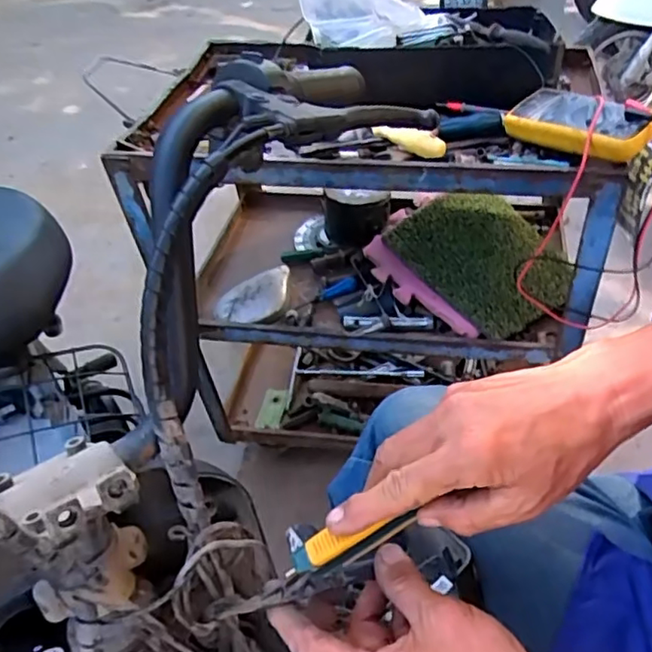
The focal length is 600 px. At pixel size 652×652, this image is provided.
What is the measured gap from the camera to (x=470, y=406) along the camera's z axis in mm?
324

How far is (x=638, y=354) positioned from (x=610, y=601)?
19.5 cm

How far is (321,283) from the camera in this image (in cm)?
105.0

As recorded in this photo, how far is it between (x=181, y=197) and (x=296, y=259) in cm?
73.6

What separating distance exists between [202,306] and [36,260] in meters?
0.337

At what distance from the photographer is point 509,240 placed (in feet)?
3.201

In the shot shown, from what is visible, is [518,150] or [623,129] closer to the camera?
[623,129]

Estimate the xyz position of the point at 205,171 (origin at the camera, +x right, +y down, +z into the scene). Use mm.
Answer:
(-62, -82, 324)

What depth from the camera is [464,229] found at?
98.8cm

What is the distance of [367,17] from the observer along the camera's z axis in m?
0.801

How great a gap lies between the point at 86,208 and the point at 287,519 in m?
1.117

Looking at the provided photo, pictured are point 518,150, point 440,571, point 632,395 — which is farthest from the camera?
point 518,150

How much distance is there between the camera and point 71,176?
194.5 cm

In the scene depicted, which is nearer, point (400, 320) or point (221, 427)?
point (400, 320)

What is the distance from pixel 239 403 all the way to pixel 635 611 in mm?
906

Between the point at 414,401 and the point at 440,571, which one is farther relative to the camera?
the point at 414,401

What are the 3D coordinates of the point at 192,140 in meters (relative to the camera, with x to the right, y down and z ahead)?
(-0.075, -0.108, 0.355)

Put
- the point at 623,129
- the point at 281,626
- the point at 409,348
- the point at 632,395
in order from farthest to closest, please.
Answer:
the point at 409,348 → the point at 623,129 → the point at 281,626 → the point at 632,395

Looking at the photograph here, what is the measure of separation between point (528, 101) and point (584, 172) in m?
0.147

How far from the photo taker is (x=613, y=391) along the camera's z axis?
31.9cm

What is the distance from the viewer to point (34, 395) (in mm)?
789

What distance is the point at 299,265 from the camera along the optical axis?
3.460 feet

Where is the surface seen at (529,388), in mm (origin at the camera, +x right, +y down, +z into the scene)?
(118, 36, 332)
